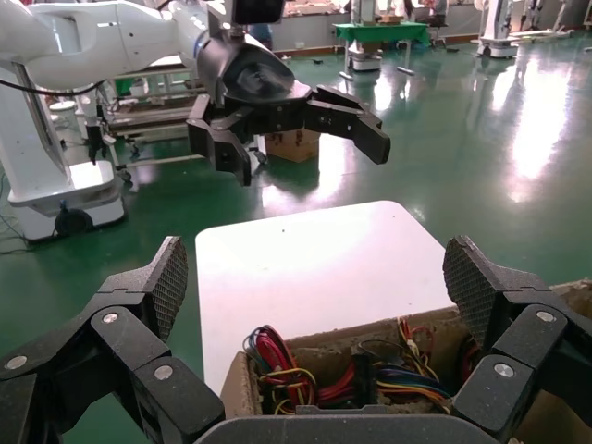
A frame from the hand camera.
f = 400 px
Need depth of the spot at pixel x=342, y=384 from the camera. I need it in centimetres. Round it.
About 35 cm.
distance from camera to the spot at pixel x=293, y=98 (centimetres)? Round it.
The camera is 38 cm from the spot at pixel x=293, y=98.
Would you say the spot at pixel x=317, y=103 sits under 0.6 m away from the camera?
yep
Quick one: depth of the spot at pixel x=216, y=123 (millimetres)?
350 mm, roughly.
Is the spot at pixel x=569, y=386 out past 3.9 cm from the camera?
yep
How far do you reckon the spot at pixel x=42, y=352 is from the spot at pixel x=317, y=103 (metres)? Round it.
The distance is about 0.35 m.
